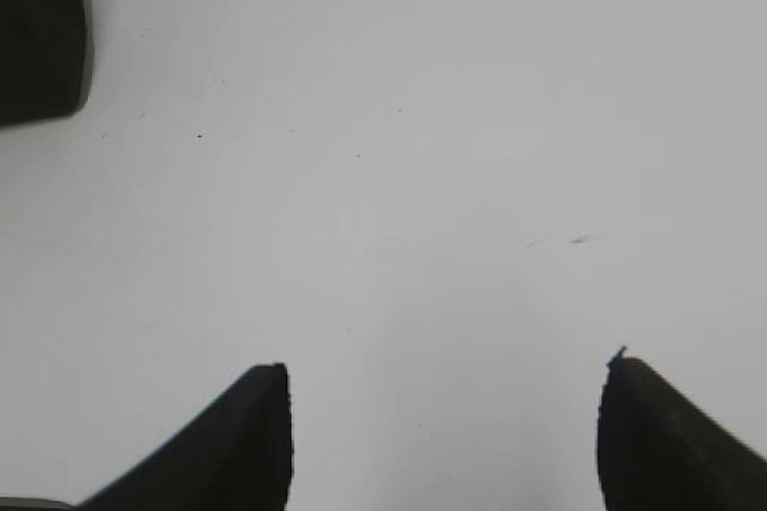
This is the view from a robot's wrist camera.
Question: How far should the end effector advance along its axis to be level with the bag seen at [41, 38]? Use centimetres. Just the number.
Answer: 30.5

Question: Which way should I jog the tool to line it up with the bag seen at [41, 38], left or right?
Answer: left

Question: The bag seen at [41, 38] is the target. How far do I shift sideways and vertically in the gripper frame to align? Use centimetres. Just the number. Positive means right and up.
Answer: (-21.6, 3.2)

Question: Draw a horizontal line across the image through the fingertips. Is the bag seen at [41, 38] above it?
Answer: yes

